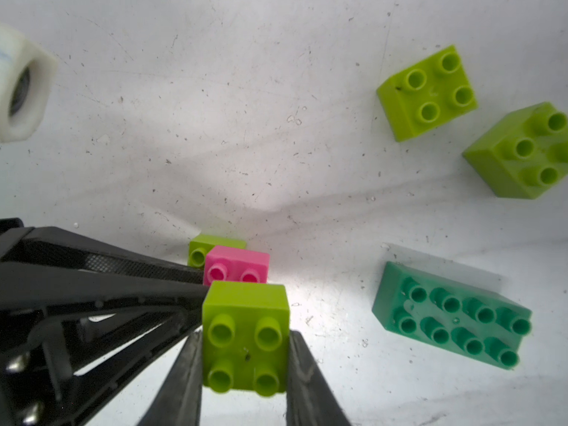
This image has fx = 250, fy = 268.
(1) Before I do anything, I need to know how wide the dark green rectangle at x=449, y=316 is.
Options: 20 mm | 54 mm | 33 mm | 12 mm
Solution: 33 mm
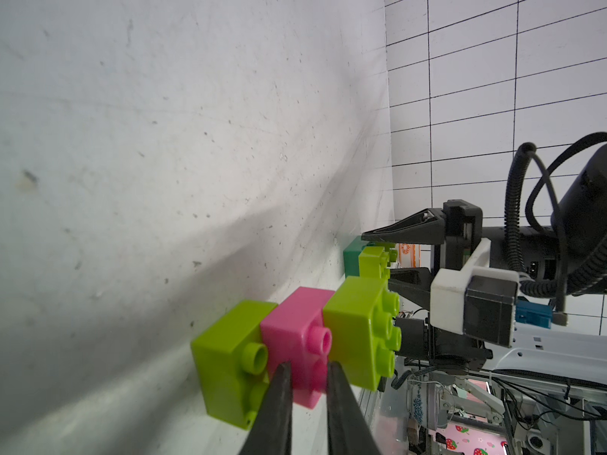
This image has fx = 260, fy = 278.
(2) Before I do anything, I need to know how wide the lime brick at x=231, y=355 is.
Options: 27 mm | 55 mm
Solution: 27 mm
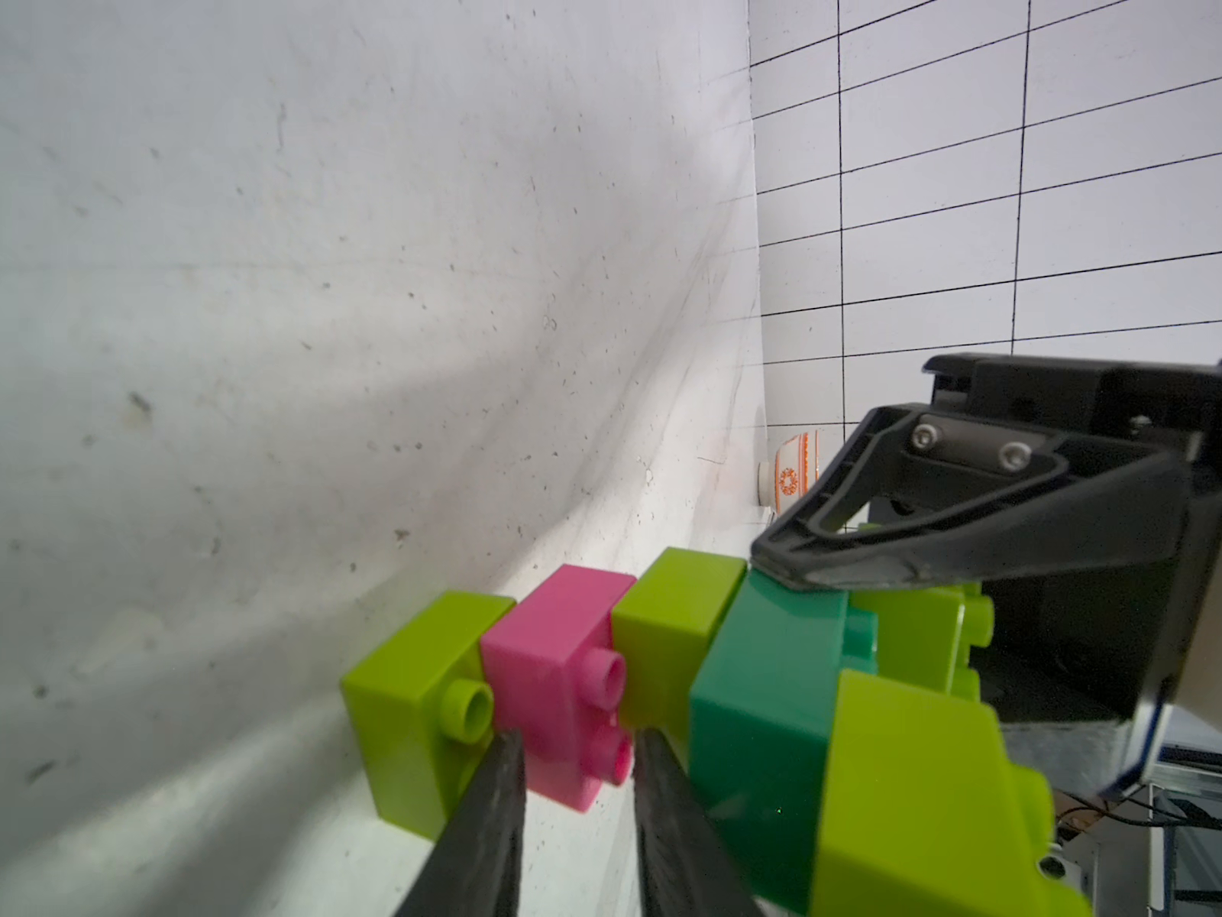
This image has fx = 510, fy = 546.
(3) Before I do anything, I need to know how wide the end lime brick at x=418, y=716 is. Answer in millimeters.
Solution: 26 mm
